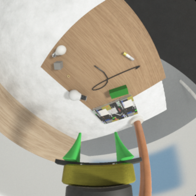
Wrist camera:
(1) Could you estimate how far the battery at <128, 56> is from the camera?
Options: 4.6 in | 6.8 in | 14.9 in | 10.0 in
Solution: 10.0 in
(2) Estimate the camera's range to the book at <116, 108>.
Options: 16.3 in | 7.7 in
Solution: 16.3 in
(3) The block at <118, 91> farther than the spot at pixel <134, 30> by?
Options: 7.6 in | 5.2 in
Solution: 5.2 in
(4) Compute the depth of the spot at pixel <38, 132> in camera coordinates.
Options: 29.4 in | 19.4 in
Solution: 19.4 in
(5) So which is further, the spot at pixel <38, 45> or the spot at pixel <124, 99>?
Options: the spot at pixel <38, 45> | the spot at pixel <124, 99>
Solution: the spot at pixel <124, 99>
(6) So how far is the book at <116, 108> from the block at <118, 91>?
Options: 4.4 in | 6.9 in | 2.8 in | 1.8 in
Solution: 4.4 in
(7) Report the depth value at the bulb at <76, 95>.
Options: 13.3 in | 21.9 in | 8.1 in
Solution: 13.3 in
